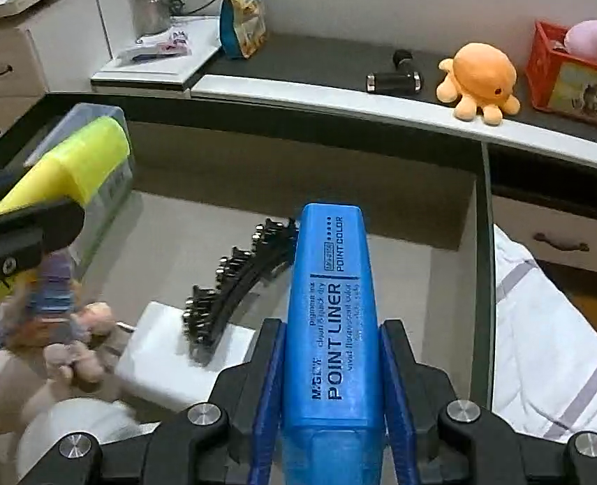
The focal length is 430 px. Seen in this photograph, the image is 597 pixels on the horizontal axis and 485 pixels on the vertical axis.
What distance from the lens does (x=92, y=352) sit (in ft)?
0.538

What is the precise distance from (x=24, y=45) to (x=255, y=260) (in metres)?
0.924

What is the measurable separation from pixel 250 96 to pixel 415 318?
810mm

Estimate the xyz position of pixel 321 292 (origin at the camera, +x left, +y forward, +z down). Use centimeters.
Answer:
(-0.6, 11.6, 1.3)

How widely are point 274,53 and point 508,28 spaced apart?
2.048ft

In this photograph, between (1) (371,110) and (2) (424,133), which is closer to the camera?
(2) (424,133)

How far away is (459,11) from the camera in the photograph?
0.941 meters

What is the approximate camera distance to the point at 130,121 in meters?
0.239

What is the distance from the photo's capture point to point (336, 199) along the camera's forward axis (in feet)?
0.751

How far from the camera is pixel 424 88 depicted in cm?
89.6

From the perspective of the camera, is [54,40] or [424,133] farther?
[54,40]

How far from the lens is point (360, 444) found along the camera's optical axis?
93 mm

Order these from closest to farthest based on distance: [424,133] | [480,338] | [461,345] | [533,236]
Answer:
[480,338]
[461,345]
[424,133]
[533,236]

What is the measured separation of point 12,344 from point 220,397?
0.113 m

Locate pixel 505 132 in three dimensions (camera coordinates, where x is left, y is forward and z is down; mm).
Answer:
(-426, 799, -228)

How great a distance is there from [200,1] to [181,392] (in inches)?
49.48

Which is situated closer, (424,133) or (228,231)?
(424,133)

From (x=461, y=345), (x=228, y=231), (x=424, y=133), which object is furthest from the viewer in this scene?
(x=228, y=231)

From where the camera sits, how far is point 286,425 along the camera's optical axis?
0.317 feet

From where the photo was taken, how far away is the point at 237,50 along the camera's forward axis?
3.331 feet

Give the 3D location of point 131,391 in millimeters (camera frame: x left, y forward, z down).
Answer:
(67, 156, 60)

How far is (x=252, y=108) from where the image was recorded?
0.217m

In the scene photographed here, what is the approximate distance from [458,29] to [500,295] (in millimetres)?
1030
